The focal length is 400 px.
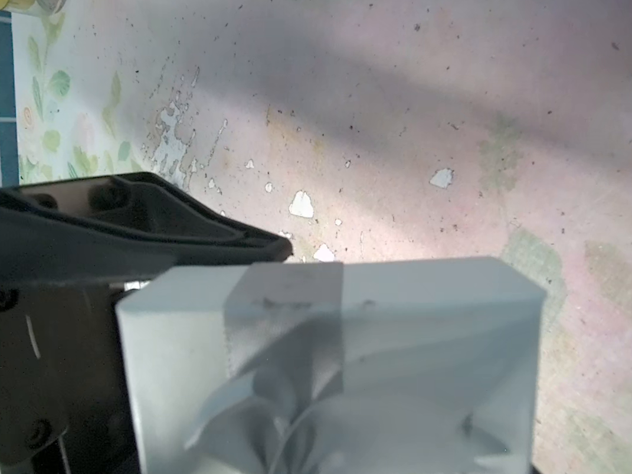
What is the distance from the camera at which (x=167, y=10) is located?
1.052 ft

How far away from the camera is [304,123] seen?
26.1 centimetres

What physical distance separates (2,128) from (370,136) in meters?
0.599

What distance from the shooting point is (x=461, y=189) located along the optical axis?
209 millimetres

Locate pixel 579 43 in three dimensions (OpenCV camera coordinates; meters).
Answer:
(0.114, -0.078, 0.167)

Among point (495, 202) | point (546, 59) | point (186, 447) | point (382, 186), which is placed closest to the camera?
point (186, 447)

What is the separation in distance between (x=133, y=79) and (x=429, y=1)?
27.8 centimetres

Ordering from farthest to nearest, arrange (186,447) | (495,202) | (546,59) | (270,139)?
(270,139) → (495,202) → (546,59) → (186,447)

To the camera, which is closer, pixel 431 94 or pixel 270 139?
pixel 431 94

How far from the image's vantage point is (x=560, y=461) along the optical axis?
0.204m

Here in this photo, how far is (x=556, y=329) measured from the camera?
19.4 centimetres

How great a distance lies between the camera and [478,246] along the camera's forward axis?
20.9 cm

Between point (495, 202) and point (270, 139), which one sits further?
point (270, 139)

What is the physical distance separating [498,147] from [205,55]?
0.224 meters

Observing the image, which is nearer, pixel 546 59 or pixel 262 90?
pixel 546 59

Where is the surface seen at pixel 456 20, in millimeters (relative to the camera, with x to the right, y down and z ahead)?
(70, -100, 195)

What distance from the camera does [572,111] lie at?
0.173 meters

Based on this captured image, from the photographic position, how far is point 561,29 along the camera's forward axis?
170 millimetres

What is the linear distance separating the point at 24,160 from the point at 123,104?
10.83 inches

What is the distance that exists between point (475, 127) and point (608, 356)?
0.119 m

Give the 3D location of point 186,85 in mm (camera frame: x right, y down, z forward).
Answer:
(-103, -114, 324)

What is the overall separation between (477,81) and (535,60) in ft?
0.086

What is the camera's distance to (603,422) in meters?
0.189
